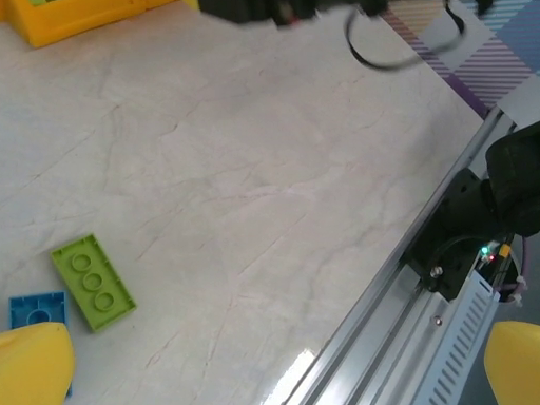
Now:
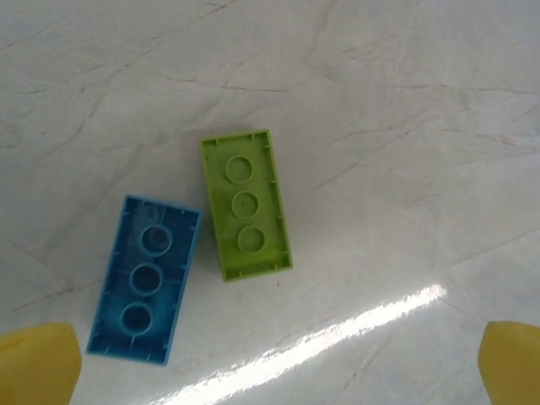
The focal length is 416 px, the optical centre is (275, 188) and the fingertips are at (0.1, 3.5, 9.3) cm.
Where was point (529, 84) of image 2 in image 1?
[241, 163]
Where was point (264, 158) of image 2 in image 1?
[96, 249]
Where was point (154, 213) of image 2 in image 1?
[32, 305]
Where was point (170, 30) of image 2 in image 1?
[6, 198]
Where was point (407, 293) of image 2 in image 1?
[219, 300]
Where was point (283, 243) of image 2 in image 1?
[125, 294]
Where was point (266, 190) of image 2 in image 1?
[103, 267]
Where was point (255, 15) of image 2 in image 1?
[62, 174]
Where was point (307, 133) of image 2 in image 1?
[119, 229]
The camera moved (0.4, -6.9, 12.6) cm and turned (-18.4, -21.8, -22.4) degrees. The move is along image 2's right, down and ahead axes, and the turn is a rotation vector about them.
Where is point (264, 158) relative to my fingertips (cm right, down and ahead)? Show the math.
Match in image 1: (96, 249)
Lens distortion: small
Without the rotation = (96, 249) rotated by (18.4, 21.8, 22.4) degrees = (276, 77)
Parallax in y = 77 − 158 = -81 px
Pixels from centre = 77 − 188 = -111 px
Depth = (focal length × move down − pixels from centre × move ahead) / parallax = (416 × (-6.9) − (-111) × 12.6) / (-81) = (-2870.4 − (-1398.6)) / (-81) = -1471.8 / (-81) = 18.2 cm
Right of the camera = (x − centre x) × depth / focal length = (264 − 275) × 18.2 / 416 = -0.5 cm
Down from the camera = (y − centre y) × depth / focal length = (158 − 188) × 18.2 / 416 = -1.3 cm
Offset = (right, down, depth) − fingertips = (-0.5, -1.3, 18.2) − (0.1, 3.5, 9.3) = (-0.6, -4.8, 8.9) cm
Between the fingers? no
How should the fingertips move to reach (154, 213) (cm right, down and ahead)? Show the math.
Match in image 1: (32, 305)
Lens distortion: small
Without the rotation = (32, 305) rotated by (18.4, 21.8, 22.4) degrees = (214, 105)
Parallax in y = 105 − 213 = -108 px
Pixels from centre = 105 − 188 = -83 px
Depth = (focal length × move down − pixels from centre × move ahead) / parallax = (416 × (-6.9) − (-83) × 12.6) / (-108) = (-2870.4 − (-1045.8)) / (-108) = -1824.6 / (-108) = 16.9 cm
Right of the camera = (x − centre x) × depth / focal length = (154 − 275) × 16.9 / 416 = -4.9 cm
Down from the camera = (y − centre y) × depth / focal length = (213 − 188) × 16.9 / 416 = 1.0 cm
Offset = (right, down, depth) − fingertips = (-4.9, 1.0, 16.9) − (0.1, 3.5, 9.3) = (-5.0, -2.5, 7.6) cm
Between the fingers? no
